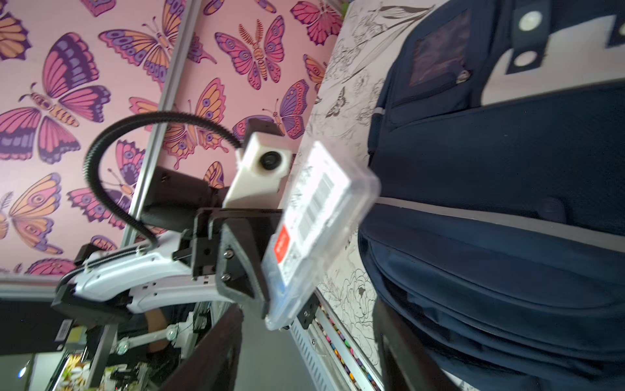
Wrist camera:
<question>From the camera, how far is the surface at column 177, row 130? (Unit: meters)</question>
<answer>0.630 m</answer>
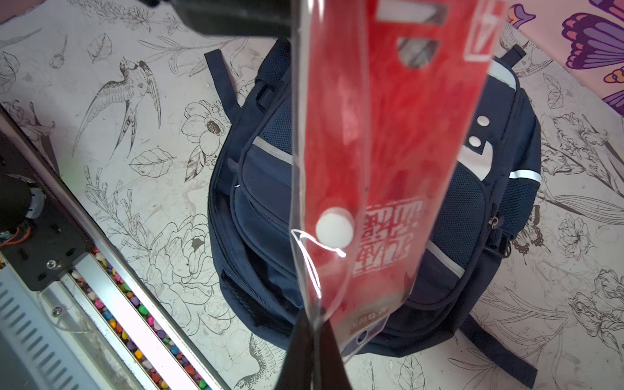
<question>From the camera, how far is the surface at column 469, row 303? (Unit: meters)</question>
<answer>0.233 m</answer>
